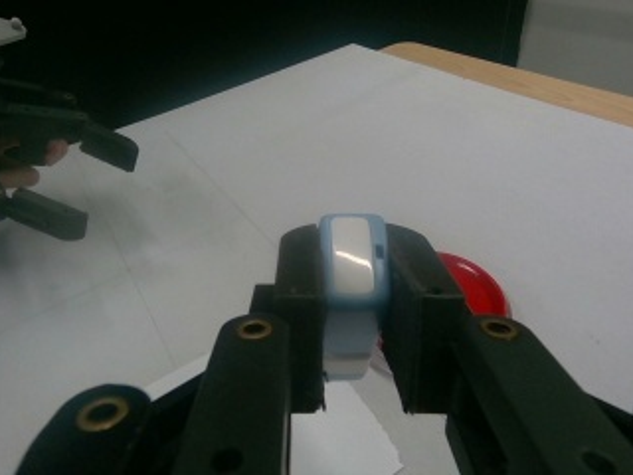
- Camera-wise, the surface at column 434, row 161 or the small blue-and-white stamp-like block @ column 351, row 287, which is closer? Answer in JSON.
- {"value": "small blue-and-white stamp-like block @ column 351, row 287"}
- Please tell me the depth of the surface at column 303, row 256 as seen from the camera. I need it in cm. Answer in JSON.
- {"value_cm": 9.0}
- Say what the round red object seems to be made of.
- Shiny plastic, it seems
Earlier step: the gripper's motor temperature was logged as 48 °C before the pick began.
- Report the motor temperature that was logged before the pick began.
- The motor temperature was logged as 48 °C.
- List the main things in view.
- Black grippers, blue-and-white object, round red object, white sheets, table, part of a hand
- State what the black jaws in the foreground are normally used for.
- Gripping and holding objects
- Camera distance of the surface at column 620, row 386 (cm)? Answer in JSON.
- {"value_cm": 19.5}
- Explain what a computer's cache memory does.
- Cache memory keeps frequently used data close to the processor so it can be reached faster.
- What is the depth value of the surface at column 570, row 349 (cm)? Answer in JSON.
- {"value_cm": 21.1}
